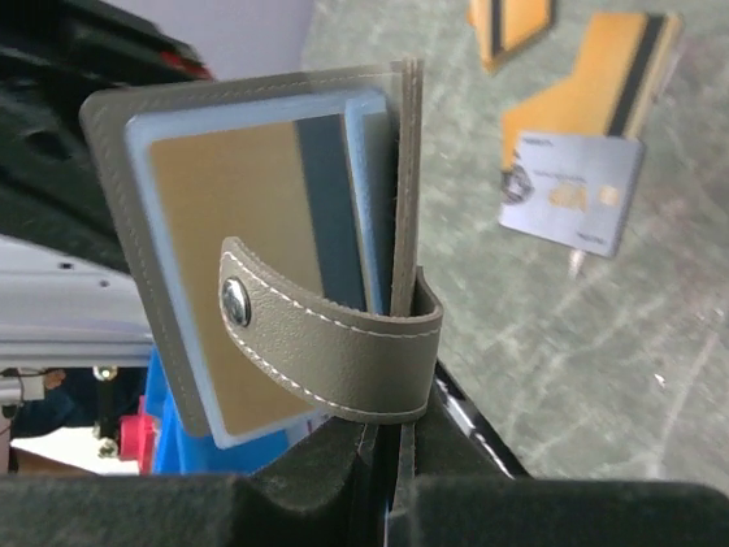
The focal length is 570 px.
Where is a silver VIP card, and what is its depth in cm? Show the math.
Pixel: (571, 181)
Edge pixels: (553, 239), (582, 135)
Apparent size = sqrt((582 - 553)^2 + (239 - 135)^2) = 108 px
Actual size ≈ 5.3 cm
Distance from the camera = focal length * actual size / apparent size = 570 * 5.3 / 108 = 28.0 cm
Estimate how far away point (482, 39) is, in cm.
35.0
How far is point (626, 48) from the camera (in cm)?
26.2
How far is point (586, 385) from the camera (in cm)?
27.4
